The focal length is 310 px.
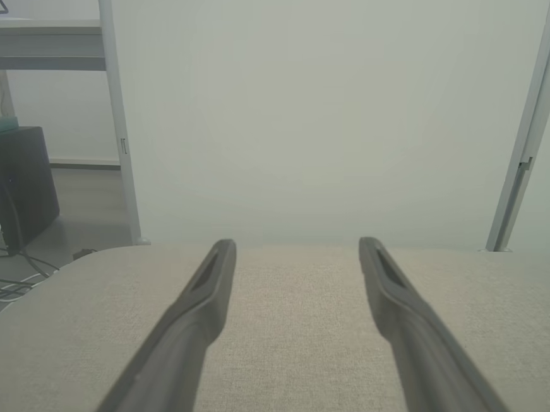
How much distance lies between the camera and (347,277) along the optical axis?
41.2 cm

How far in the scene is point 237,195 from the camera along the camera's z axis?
0.803m

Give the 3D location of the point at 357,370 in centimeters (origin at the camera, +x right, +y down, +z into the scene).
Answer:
(7.4, 14.9, 26.4)

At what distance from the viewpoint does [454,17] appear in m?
0.657

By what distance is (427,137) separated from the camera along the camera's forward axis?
73.7 cm

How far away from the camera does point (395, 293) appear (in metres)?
0.076

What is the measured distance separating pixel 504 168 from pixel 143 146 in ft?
2.981

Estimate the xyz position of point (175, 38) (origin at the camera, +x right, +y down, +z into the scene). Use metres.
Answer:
(-0.210, -0.360, 0.699)

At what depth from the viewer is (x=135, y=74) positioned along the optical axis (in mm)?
729

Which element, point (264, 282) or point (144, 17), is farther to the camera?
point (144, 17)

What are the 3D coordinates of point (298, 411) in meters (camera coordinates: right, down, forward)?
(0.018, 0.162, 0.231)

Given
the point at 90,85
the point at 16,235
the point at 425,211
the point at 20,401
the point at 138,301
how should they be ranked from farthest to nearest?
the point at 90,85
the point at 16,235
the point at 425,211
the point at 138,301
the point at 20,401

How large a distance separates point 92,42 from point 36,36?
0.471 feet

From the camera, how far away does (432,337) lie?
6.2 centimetres

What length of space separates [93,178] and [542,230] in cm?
284.5

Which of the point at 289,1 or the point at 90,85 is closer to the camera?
the point at 289,1

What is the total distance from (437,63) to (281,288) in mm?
637

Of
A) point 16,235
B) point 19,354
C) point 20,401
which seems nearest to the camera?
point 20,401

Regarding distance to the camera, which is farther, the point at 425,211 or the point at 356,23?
the point at 425,211

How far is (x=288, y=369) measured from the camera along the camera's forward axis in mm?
268

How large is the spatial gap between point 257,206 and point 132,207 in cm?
31.8

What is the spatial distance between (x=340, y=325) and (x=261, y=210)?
51.7 centimetres

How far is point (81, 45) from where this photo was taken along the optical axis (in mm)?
779
